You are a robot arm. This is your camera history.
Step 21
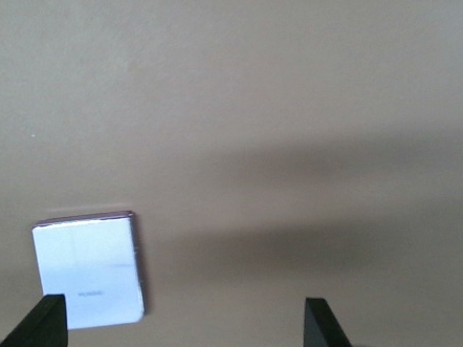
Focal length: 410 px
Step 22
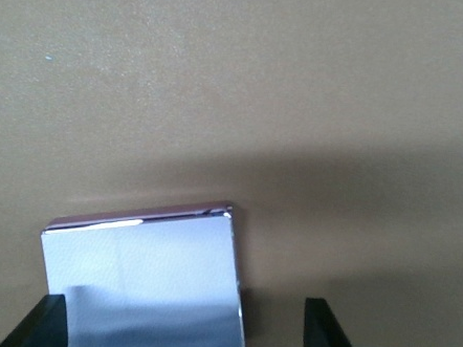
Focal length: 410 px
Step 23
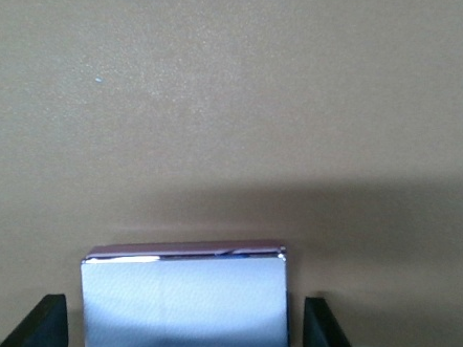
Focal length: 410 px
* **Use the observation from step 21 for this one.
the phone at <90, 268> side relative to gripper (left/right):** Left
